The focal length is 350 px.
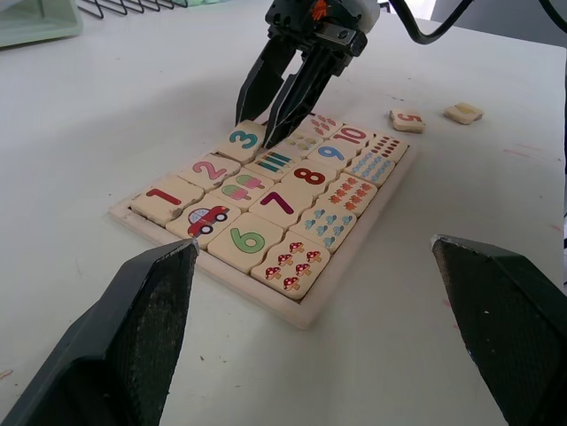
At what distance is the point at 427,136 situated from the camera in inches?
12.02

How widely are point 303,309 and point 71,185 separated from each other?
0.154m

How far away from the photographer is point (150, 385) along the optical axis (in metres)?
0.069

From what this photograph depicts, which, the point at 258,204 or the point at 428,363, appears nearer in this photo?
the point at 428,363

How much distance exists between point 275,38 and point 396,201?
0.142 m

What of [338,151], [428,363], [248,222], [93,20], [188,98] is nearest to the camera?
[428,363]

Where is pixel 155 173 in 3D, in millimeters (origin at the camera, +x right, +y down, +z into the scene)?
(-81, -24, 222)

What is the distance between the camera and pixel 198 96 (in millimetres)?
318

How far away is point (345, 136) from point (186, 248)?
0.701 ft

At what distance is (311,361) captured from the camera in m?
0.140

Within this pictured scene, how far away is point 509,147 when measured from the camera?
0.990ft

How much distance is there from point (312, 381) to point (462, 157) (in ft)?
0.746

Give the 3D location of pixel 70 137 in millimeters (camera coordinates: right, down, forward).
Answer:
(-150, -53, 246)

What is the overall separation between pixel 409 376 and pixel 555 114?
370mm

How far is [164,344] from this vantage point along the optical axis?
3.01 inches

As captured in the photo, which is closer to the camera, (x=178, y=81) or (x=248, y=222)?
(x=248, y=222)

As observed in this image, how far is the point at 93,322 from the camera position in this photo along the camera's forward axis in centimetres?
6.1

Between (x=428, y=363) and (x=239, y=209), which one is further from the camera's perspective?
(x=239, y=209)

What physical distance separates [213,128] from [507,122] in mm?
285

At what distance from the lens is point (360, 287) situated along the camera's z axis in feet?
0.561

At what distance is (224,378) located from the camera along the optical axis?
13.1 cm

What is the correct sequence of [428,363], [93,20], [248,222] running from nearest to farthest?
[428,363], [248,222], [93,20]

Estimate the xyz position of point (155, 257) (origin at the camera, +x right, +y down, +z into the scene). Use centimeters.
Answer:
(-2.8, 1.0, 7.8)
